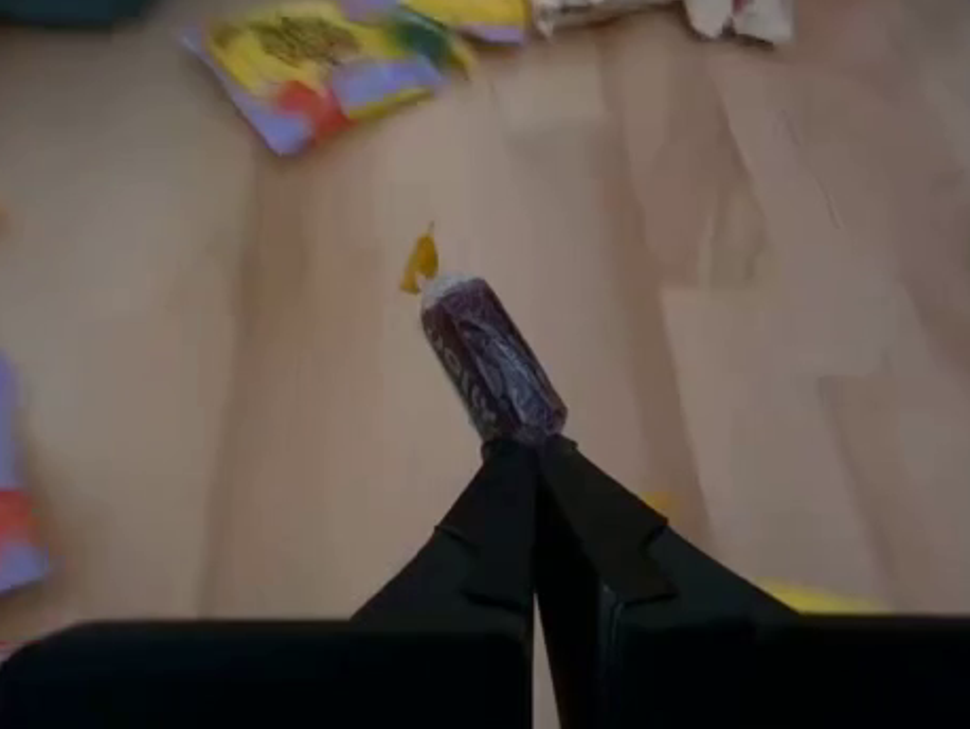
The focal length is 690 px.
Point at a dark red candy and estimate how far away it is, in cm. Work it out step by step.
Position in the image: (486, 357)
Endpoints: (454, 382), (523, 342)
Span in the image = sqrt((523 - 454)**2 + (382 - 342)**2) = 80 px
Real span ~ 1.3 cm
Depth = focal length * real span / span in the image = 690 * 1.3 / 80 = 11.2 cm
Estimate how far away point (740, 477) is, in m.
0.201
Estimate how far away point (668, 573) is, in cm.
6.4
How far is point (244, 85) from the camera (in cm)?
25.8
